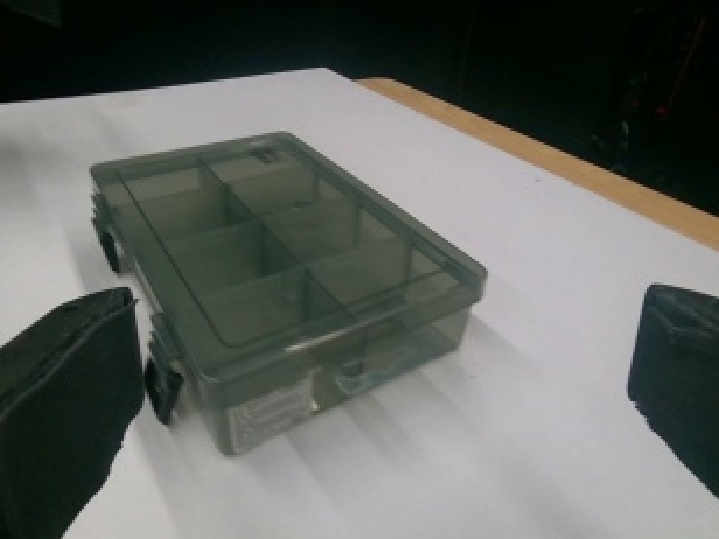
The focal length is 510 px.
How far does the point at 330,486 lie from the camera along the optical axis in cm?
19.2

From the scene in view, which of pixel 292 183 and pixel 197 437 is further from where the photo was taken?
pixel 292 183

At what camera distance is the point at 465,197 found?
0.396 m

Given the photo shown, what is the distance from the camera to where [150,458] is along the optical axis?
7.65 inches

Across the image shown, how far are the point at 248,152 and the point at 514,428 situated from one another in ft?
0.787

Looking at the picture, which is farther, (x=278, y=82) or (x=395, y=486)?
(x=278, y=82)

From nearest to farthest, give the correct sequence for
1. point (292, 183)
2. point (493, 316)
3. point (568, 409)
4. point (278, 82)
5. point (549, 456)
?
point (549, 456) < point (568, 409) < point (493, 316) < point (292, 183) < point (278, 82)

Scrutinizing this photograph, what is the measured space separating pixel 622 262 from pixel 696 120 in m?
1.648

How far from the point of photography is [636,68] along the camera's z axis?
1.702 meters

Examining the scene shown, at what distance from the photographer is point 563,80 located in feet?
4.871

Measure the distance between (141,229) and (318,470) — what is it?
143mm

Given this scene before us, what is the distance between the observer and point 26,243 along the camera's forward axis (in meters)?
0.305

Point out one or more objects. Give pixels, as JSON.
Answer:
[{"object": "box", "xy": [276, 271]}]

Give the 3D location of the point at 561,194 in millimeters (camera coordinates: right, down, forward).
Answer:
(160, -59, 408)

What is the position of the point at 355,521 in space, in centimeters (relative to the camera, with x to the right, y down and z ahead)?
(-0.1, 9.1, 18.2)

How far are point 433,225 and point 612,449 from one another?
0.185 m

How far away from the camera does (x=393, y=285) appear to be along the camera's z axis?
0.233m

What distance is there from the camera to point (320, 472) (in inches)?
7.72
